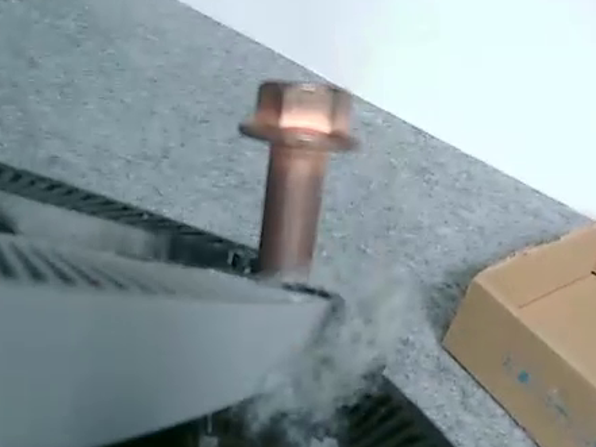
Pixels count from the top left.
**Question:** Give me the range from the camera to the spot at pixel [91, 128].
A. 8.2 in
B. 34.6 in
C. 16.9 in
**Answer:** C

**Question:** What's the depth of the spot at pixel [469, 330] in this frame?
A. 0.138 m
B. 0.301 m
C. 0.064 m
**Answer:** B

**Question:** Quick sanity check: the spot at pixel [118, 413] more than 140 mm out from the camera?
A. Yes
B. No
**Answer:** B

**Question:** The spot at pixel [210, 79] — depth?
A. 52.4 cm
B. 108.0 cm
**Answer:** A

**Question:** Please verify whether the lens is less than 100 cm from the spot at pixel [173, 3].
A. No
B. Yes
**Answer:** B

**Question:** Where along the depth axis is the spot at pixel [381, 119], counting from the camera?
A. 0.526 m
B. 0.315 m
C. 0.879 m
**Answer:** A

